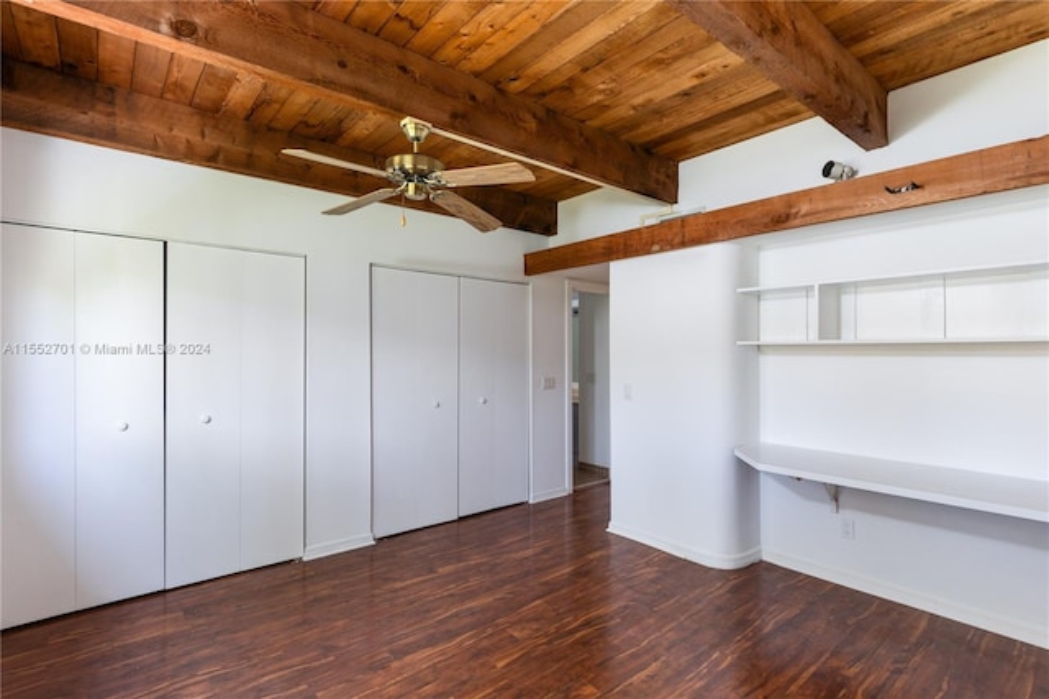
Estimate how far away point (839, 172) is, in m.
2.877
